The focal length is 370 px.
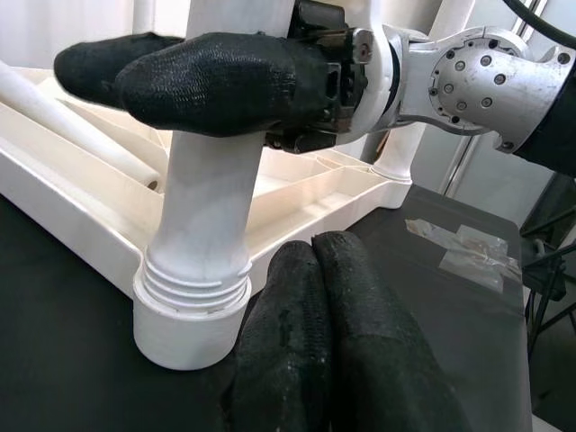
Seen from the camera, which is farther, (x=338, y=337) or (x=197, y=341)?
(x=197, y=341)

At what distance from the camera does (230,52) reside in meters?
0.093

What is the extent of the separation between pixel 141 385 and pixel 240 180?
101 millimetres

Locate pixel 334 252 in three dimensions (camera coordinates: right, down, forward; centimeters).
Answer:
(0.9, 0.8, 8.2)

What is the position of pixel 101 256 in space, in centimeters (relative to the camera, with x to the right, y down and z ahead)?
(-10.6, 2.1, 20.4)

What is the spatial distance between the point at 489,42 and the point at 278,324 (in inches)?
7.56

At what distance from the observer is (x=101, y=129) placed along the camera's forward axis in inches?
12.80

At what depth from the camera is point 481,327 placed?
0.287 meters

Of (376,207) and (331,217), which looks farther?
(376,207)

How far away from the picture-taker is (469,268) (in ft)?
1.258

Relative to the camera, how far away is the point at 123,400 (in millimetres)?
154

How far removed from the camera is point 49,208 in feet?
0.726

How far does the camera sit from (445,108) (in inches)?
7.96

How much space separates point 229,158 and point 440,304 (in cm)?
23.9

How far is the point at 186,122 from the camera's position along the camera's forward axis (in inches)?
3.59

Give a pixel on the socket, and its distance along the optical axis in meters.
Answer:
(190, 315), 0.160 meters

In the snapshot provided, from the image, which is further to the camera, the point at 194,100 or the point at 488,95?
the point at 488,95

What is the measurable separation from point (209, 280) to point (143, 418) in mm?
61
